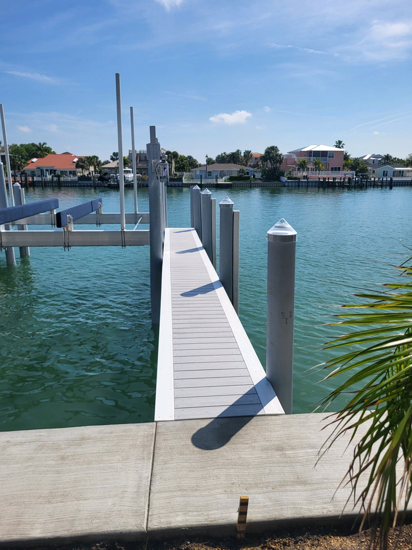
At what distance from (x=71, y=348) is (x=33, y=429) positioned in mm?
2749

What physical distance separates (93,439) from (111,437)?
0.12 m

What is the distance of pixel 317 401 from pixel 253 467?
388cm

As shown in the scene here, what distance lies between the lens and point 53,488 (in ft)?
7.93

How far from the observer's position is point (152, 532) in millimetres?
2141

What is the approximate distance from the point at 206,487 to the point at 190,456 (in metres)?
0.30

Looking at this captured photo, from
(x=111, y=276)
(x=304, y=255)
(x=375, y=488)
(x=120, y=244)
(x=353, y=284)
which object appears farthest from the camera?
(x=304, y=255)

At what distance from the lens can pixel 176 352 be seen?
4.43 m

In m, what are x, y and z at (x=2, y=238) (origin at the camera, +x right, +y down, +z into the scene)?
(-4.92, -0.88, 9.80)

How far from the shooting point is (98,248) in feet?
64.3

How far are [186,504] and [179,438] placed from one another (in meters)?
0.62

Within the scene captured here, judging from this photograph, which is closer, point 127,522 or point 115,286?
point 127,522

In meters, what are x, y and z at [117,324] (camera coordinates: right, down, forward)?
(-2.05, 1.16, 9.42)

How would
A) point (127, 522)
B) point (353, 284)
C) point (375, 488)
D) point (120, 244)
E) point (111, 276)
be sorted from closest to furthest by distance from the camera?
point (375, 488)
point (127, 522)
point (120, 244)
point (353, 284)
point (111, 276)

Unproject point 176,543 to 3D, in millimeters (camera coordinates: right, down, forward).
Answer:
(-154, 1410, 2137)

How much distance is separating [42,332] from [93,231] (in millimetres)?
2539

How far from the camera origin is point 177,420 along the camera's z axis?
3143 mm

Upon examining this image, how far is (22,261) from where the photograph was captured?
16.4m

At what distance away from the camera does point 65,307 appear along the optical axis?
10688 mm

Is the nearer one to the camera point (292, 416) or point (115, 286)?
point (292, 416)

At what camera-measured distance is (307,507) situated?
90.0 inches

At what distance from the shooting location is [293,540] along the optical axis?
2.16 m

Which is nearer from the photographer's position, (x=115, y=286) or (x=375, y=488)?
(x=375, y=488)
